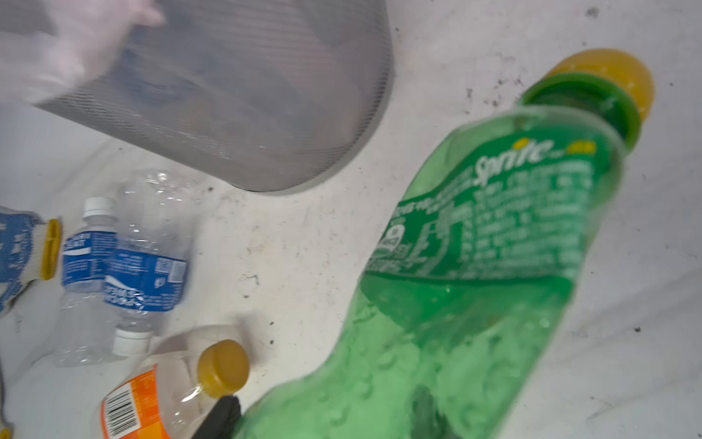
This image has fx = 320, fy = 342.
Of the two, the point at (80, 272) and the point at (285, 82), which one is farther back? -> The point at (80, 272)
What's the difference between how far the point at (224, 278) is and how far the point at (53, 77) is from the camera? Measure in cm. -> 22.0 centimetres
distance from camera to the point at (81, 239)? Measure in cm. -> 29.7 centimetres
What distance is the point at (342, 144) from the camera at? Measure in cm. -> 26.2 centimetres
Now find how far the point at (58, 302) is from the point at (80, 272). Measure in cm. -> 15.0 centimetres
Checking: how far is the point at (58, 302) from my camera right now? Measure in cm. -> 37.6 centimetres
